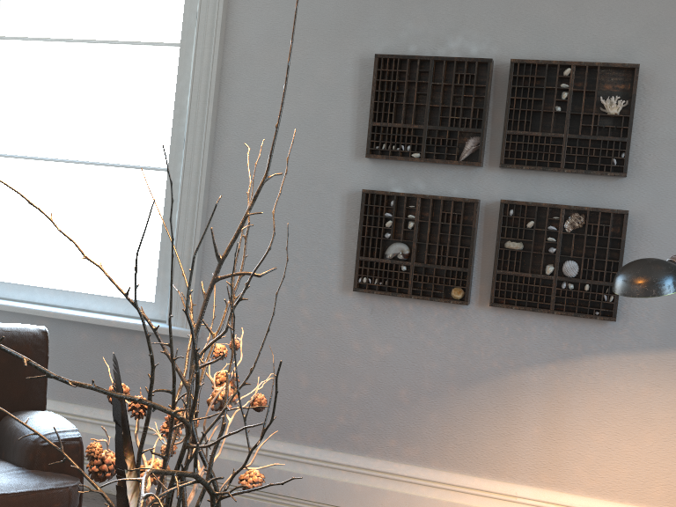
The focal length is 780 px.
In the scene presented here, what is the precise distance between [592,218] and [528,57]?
675 millimetres

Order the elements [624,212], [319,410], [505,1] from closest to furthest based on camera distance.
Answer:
1. [624,212]
2. [505,1]
3. [319,410]

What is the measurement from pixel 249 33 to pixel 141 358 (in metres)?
1.50

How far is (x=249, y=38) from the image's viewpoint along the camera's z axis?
3.36 metres

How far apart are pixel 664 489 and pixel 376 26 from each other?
2119 mm

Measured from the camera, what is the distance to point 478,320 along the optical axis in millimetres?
3070

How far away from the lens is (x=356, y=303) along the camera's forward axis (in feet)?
10.5

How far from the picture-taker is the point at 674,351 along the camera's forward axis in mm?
2864

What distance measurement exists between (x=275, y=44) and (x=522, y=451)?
1948 mm

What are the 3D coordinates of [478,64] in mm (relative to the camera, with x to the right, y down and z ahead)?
(546, -734, 3029)

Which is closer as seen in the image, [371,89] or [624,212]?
[624,212]

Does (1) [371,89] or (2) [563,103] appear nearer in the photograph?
(2) [563,103]

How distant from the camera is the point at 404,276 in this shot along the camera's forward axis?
3.10 metres

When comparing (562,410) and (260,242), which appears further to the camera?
(260,242)

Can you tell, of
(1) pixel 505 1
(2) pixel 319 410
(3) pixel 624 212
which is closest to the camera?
(3) pixel 624 212

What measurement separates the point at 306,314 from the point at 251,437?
0.58m

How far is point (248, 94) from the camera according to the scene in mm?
3357

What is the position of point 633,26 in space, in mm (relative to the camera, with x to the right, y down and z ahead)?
(1111, -852, 2920)

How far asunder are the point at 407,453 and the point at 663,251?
49.9 inches

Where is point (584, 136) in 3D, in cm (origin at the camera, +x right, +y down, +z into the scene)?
(92, -44, 290)

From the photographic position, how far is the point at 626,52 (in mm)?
2925

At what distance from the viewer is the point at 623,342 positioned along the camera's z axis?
2915 mm

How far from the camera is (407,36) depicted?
3163 millimetres
